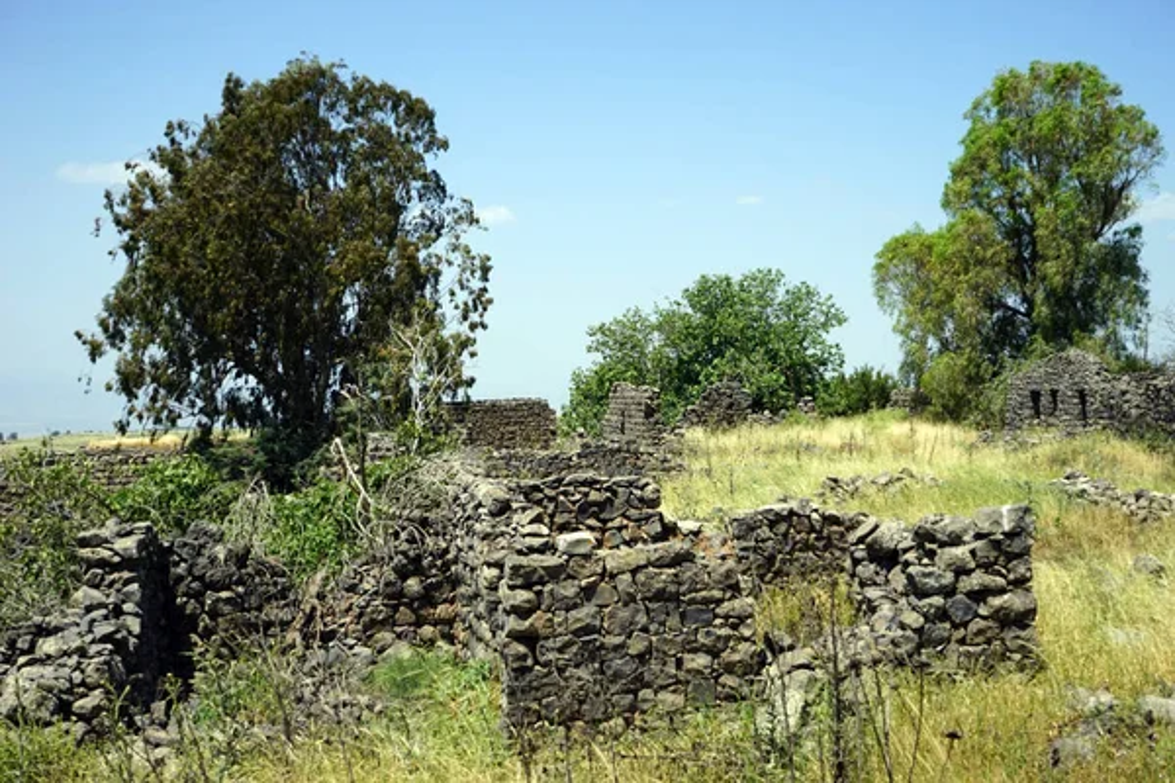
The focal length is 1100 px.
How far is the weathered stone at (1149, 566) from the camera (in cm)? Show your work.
Endpoints: (1132, 561), (1167, 571)
Physical size ≈ 35.4 cm
Apparent size = sqrt((1167 - 1132)^2 + (571 - 561)^2) = 36 px
Depth = focal length * physical size / apparent size = 1100 * 35.4 / 36 = 1081.7 cm
